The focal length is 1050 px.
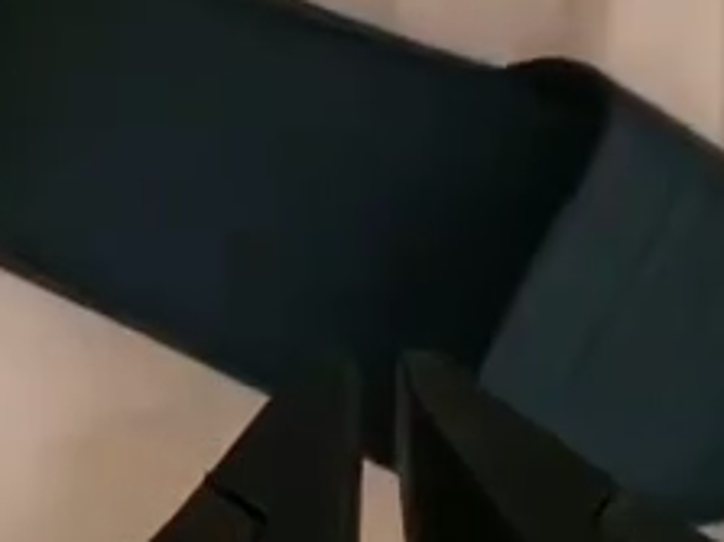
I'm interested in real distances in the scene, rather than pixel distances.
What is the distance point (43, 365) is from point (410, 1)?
13.1cm

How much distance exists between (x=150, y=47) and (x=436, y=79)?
0.238 ft

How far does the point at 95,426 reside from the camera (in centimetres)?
26.5

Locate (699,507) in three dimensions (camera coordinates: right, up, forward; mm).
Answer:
(86, -61, 282)

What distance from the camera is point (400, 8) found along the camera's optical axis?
26.7 centimetres

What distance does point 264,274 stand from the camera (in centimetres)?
26.6

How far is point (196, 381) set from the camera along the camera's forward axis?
0.271 m

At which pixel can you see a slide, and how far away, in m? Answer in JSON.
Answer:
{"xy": [368, 287], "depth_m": 0.273}

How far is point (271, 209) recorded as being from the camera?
264mm

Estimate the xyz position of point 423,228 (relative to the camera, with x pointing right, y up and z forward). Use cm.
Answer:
(1.5, 1.1, 27.4)

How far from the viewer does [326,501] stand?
2.86 inches

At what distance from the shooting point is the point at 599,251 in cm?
23.2

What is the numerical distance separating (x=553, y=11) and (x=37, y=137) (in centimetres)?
13.8

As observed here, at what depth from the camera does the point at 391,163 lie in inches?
10.58

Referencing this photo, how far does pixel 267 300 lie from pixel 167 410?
39 mm
